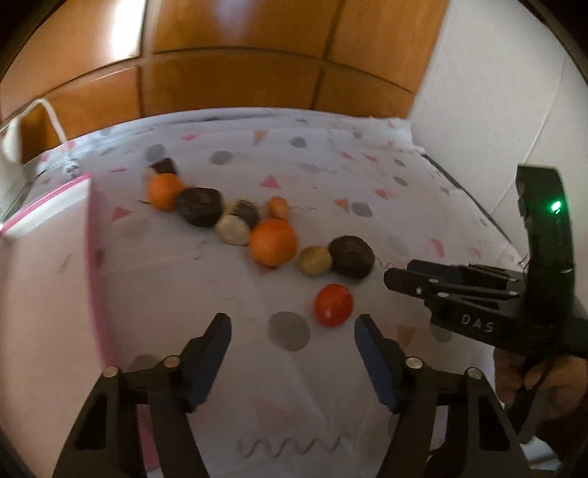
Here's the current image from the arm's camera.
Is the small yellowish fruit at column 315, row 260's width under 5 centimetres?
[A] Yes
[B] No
[A] Yes
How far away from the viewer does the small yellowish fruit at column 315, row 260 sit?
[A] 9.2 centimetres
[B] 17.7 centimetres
[B] 17.7 centimetres
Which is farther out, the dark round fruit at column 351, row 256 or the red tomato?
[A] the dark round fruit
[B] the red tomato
[A] the dark round fruit
